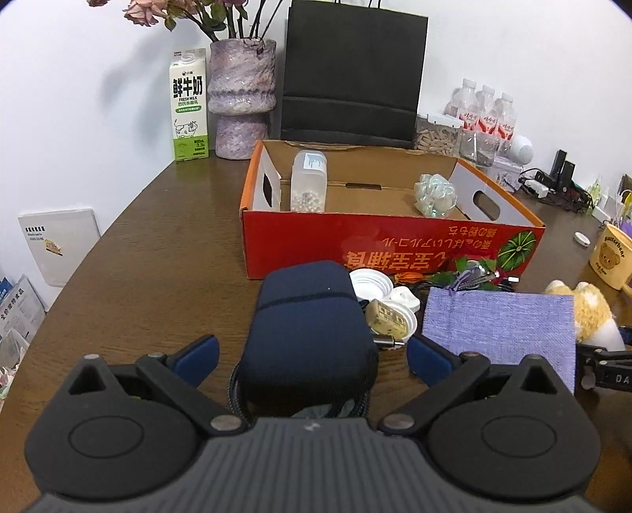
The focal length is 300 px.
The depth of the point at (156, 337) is 0.206 meters.
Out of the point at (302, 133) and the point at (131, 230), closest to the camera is the point at (131, 230).
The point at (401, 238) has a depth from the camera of 0.247 meters.
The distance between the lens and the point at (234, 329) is 0.221 meters.
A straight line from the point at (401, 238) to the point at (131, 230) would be 0.320 meters long.
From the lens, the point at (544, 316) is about 0.189 meters away.
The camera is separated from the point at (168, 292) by 0.247 meters.
